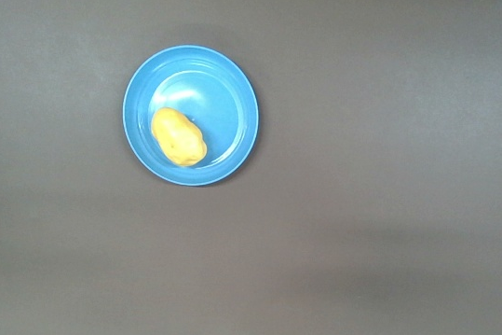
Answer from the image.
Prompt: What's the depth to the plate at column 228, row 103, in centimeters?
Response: ~54.1 cm.

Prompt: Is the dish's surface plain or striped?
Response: Plain

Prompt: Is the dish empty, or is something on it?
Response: It isn't empty, as a single yellow lumpy item is resting on it.

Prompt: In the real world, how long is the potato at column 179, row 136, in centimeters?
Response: ~8.9 cm.

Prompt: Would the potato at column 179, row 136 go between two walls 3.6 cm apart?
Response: No.

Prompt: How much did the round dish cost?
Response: The photo can't show what the dish cost.

